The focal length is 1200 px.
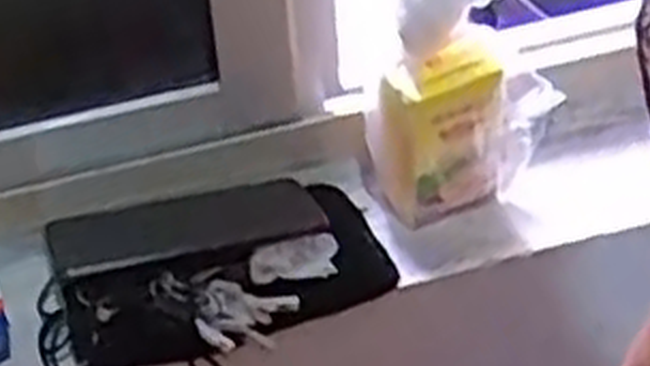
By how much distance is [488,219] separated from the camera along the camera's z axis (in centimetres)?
77.8

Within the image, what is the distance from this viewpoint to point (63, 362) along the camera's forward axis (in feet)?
2.25

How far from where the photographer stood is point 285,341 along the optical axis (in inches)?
27.09

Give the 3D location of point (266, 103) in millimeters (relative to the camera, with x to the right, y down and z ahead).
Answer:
(-36, -49, 739)

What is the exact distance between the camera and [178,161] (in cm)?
74.7

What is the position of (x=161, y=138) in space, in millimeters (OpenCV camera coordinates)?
(-101, -28, 738)

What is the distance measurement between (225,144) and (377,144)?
0.311ft

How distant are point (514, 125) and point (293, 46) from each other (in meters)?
0.14

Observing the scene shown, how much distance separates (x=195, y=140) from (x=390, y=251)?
14.0 cm

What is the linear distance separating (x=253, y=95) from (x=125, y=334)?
0.17 meters

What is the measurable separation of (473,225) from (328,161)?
10.2 cm

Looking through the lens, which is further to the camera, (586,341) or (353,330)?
(586,341)

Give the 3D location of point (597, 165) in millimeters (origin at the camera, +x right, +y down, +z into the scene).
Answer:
(177, -11, 794)

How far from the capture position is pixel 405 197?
2.486ft

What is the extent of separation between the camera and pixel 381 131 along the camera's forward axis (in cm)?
73.8

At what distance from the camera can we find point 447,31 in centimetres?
69.2

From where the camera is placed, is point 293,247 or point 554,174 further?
point 554,174

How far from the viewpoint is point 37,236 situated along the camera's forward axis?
29.47 inches

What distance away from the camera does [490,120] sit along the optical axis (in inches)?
28.99

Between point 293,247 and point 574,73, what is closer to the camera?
point 293,247

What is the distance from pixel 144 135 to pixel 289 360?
0.17 meters
